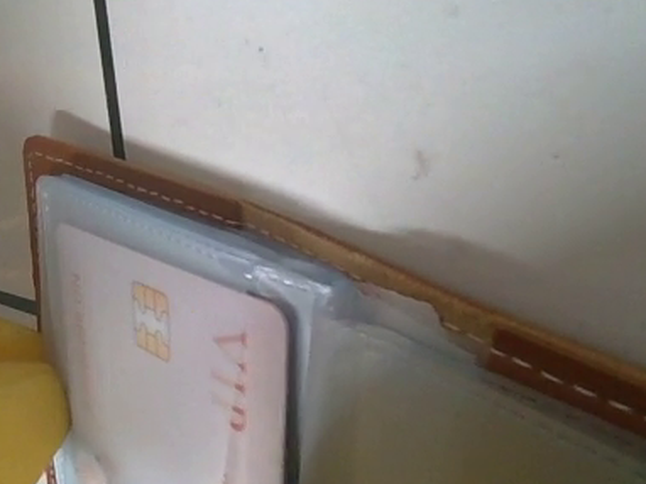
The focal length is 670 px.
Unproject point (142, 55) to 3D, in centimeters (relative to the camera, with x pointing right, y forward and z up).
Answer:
(-2.9, 10.9, 3.0)

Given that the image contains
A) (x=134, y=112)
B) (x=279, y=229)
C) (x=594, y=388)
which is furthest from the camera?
(x=134, y=112)

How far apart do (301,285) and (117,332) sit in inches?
1.66

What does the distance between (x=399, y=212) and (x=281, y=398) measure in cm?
2.8

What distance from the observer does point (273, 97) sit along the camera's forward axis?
9.0cm

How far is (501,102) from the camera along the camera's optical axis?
0.068 m

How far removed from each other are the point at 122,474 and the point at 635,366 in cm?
8.8

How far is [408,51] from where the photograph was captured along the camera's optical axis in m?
0.075

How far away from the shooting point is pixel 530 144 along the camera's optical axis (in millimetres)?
67

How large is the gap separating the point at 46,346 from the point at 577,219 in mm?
105

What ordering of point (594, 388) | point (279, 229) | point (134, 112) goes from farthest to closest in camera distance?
point (134, 112), point (279, 229), point (594, 388)

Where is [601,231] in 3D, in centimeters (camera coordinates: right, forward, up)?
(2.6, 6.4, 0.1)

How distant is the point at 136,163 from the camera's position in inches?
4.54

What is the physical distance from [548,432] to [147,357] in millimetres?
62

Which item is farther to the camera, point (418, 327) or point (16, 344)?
point (16, 344)

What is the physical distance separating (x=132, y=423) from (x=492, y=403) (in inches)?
2.55

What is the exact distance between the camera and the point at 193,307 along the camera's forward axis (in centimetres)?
9.3

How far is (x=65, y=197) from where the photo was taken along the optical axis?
0.114 metres

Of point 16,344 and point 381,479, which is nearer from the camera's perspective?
point 381,479

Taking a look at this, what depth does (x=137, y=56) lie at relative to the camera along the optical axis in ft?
0.359

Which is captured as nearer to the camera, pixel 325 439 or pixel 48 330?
pixel 325 439

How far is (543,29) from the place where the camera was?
0.065 meters

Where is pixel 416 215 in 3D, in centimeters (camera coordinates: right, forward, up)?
(1.1, 7.7, 0.3)
